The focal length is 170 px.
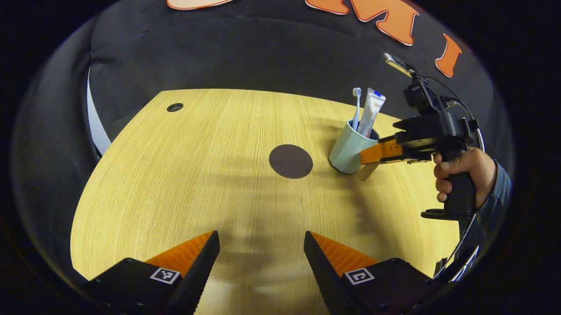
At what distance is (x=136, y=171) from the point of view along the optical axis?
0.25 metres

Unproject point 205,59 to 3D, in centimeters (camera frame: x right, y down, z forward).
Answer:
(-22.0, -35.5, 40.1)

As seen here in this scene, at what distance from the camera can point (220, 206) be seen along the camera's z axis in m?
0.25

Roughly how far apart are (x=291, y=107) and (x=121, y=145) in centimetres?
50.7

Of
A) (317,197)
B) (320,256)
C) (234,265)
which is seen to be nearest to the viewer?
(320,256)

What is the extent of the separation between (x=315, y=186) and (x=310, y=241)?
186mm

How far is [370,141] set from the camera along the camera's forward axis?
281mm

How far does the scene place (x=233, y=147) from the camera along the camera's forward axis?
1.121ft

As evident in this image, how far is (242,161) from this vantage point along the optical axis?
321mm

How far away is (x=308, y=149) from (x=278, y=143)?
0.232 feet

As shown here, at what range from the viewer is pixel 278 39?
37.7 cm

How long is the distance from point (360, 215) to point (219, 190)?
0.27 meters

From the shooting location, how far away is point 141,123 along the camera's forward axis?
0.35 meters

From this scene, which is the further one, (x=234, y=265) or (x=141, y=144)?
(x=141, y=144)

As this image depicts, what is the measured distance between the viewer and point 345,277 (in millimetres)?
66

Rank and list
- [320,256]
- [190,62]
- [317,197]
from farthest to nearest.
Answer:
[190,62] → [317,197] → [320,256]

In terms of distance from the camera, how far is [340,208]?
28.6 centimetres

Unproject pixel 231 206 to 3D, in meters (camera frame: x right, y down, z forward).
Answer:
(-0.078, 0.091, 0.253)

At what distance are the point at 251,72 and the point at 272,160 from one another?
363 millimetres

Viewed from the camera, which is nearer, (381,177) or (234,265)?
(234,265)

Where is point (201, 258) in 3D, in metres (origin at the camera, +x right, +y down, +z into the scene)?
(-0.052, 0.080, 0.086)

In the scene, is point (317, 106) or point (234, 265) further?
point (317, 106)

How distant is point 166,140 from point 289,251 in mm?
366
